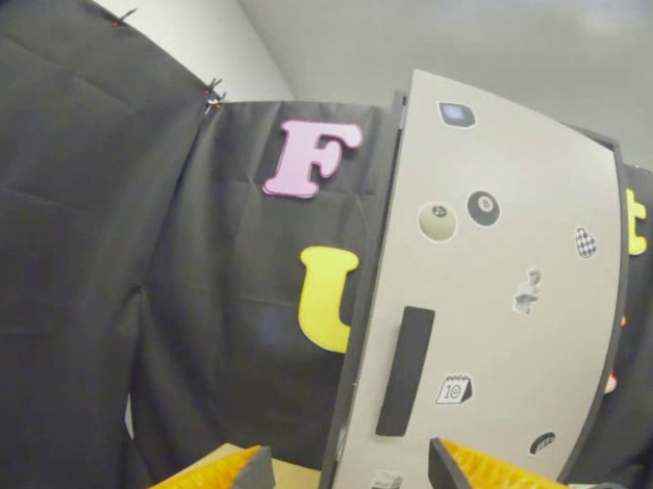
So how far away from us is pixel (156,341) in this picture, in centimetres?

I'd say 98 centimetres.

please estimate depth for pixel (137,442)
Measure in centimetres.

Somewhere near 90 centimetres.

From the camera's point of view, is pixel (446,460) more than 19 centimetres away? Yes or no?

No

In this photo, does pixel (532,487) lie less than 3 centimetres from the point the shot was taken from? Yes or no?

No

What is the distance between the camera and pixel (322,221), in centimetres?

That's 104 centimetres.

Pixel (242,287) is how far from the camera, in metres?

Roughly 1.00 metres.

